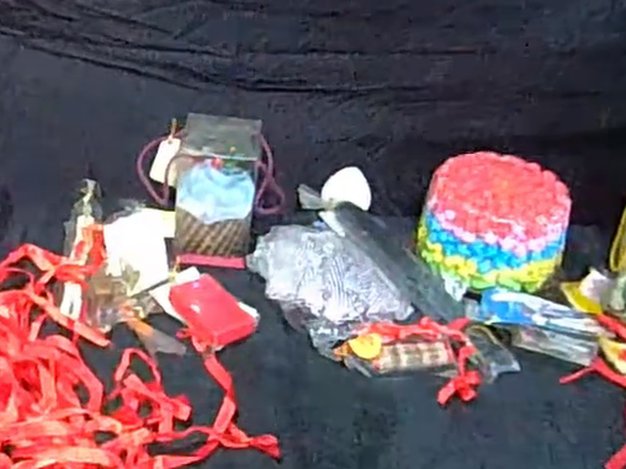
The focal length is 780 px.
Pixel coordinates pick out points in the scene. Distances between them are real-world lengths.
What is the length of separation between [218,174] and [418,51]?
25.5 cm

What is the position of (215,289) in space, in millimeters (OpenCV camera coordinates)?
(-85, 48, 668)

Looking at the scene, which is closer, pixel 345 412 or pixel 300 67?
pixel 345 412

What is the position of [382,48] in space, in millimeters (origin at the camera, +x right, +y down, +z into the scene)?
(70, -188, 784)

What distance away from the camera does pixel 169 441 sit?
1.769ft

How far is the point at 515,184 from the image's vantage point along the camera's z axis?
2.379ft

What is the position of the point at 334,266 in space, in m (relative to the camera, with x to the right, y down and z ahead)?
(0.018, 0.027, 0.670)

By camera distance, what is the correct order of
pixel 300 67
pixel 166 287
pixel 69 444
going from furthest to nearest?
pixel 300 67
pixel 166 287
pixel 69 444

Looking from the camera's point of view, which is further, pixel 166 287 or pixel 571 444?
pixel 166 287

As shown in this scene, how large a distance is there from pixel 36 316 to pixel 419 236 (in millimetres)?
353

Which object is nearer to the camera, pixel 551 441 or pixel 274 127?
pixel 551 441

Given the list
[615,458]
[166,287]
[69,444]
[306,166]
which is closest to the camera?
[69,444]

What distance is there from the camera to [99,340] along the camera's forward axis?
24.63 inches

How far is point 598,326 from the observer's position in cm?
65.9

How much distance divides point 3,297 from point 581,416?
1.534ft

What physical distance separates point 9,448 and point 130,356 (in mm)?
117

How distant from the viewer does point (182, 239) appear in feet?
2.293

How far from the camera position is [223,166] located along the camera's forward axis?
0.693m

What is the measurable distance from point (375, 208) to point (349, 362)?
32.9 cm

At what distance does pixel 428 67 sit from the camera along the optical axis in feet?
2.656

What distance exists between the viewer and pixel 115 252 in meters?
0.685

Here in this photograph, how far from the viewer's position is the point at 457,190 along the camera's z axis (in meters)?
0.706

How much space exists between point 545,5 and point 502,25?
44 millimetres
